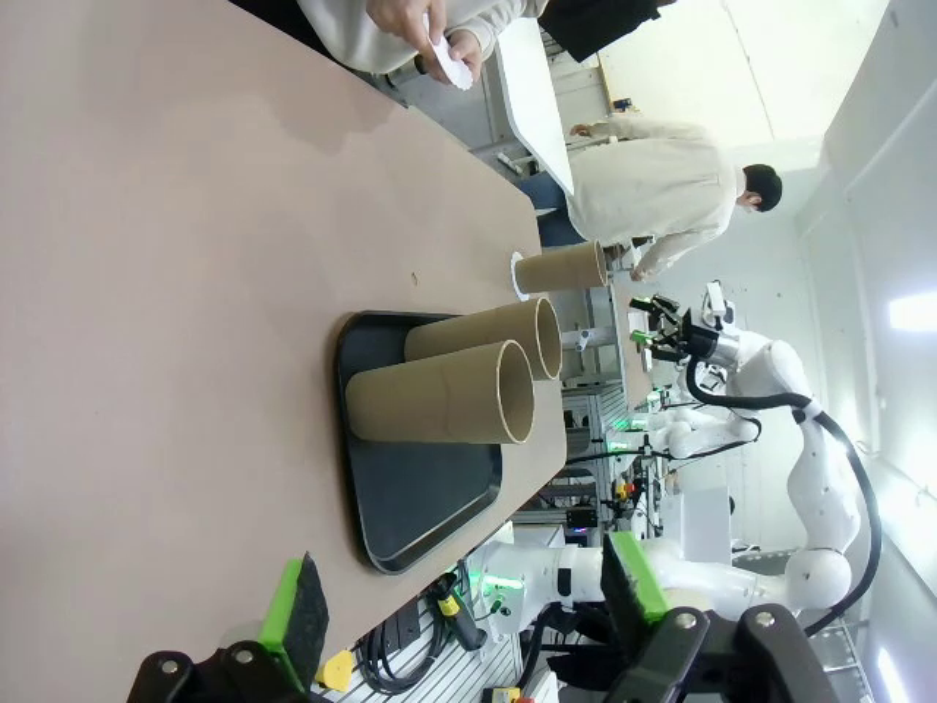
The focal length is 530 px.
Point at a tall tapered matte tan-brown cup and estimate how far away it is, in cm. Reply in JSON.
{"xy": [470, 396], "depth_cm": 41.0}
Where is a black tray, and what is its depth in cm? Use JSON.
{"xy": [415, 491], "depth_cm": 57.0}
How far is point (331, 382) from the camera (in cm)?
46.9
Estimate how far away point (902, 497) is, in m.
2.832
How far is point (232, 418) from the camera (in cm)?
36.0
